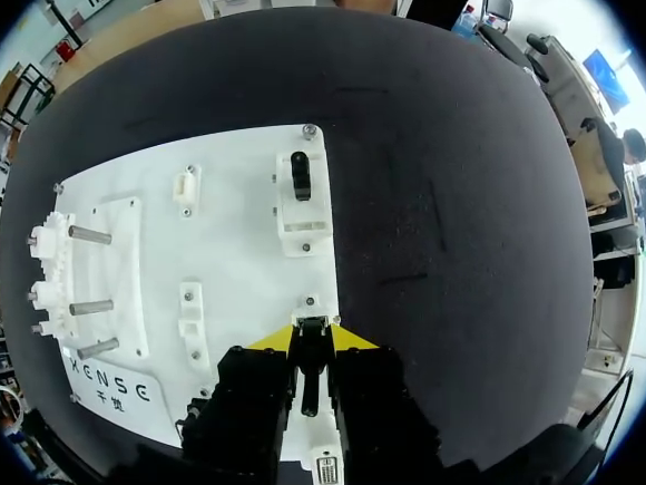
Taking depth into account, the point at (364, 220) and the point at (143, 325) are 17.6 cm apart.
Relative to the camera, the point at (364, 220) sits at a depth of 15.7 cm.
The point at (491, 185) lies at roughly 17.2 cm from the camera.
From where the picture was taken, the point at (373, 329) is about 14.9 cm away.
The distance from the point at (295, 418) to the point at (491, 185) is 25.0 cm.
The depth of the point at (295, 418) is 12.9 cm.
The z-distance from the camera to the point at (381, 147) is 16.6 cm.
